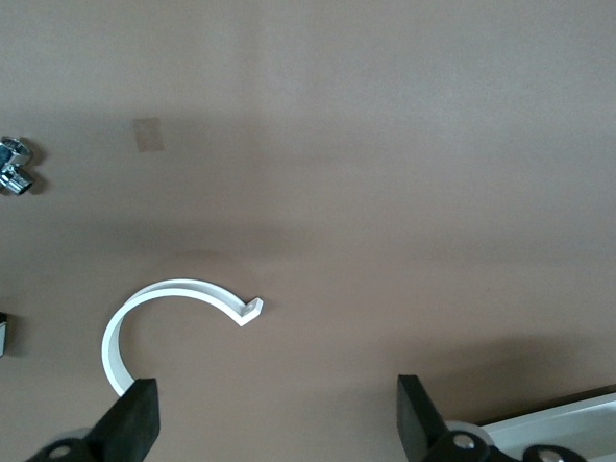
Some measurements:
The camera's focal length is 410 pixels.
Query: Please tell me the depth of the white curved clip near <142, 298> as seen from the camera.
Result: approx. 39.2 cm
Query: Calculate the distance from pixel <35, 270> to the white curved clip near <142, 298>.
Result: approx. 11.3 cm
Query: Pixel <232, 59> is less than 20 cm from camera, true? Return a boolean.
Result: false
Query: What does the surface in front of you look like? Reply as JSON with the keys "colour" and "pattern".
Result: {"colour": "beige-grey", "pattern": "mostly plain"}
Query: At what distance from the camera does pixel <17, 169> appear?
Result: approx. 35.8 cm
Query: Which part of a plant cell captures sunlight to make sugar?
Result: The chloroplast
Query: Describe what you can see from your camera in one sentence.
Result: A white curved, hook-like piece lies on a plain beige-grey surface between two black gripper fingers, with a shiny metal fitting at the left edge and a white object partly visible at the lower right.
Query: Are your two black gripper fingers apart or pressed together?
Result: Apart
